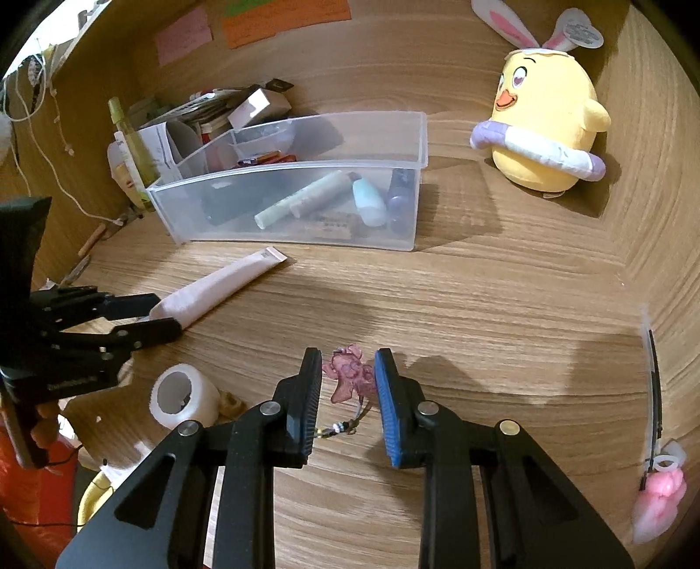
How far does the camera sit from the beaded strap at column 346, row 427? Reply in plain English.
The beaded strap at column 346, row 427 has a depth from the camera of 12.2 centimeters.
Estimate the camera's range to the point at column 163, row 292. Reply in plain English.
The depth at the point at column 163, row 292 is 21.3 centimeters.
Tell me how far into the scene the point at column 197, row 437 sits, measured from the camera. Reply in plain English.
Along the camera's viewing axis, the point at column 197, row 437 is 6.1 centimeters out.
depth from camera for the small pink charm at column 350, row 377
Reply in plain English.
The distance between the lens and the small pink charm at column 350, row 377 is 12.6 centimeters.
